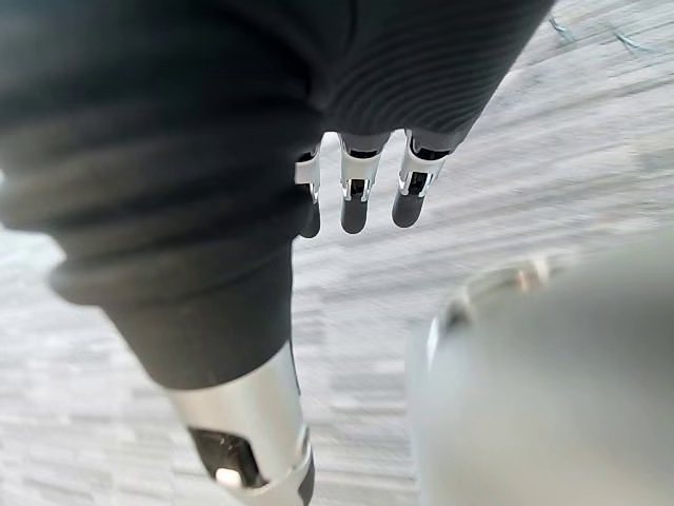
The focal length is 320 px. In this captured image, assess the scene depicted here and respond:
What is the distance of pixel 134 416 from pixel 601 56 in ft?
4.16

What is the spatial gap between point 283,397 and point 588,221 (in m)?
0.57

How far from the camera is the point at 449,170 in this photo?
57.5cm

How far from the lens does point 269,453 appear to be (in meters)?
0.07

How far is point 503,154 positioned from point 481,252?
0.17 m

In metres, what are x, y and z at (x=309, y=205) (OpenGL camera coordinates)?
(-0.004, 0.012, -0.063)

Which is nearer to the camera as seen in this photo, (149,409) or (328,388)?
(328,388)

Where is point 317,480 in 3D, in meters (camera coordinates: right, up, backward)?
(-0.023, -0.409, -0.606)

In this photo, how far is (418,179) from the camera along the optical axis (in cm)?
15.0

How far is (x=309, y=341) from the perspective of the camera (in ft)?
2.15

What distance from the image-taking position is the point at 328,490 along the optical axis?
595 mm

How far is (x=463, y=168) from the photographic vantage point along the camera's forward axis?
0.56 metres

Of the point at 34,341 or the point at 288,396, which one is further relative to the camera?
the point at 34,341

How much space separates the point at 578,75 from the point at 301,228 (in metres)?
0.67

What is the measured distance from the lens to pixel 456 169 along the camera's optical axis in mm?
569

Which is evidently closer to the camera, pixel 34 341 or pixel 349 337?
pixel 349 337

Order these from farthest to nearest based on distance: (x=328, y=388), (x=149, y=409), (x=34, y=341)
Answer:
(x=34, y=341) > (x=149, y=409) > (x=328, y=388)

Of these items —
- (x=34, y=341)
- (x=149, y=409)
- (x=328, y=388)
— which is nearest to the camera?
(x=328, y=388)

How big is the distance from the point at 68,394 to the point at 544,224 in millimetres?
1360

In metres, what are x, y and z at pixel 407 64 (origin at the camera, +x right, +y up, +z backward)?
(0.015, 0.040, -0.063)

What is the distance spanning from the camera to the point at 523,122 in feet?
1.74

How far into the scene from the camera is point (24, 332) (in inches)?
47.18
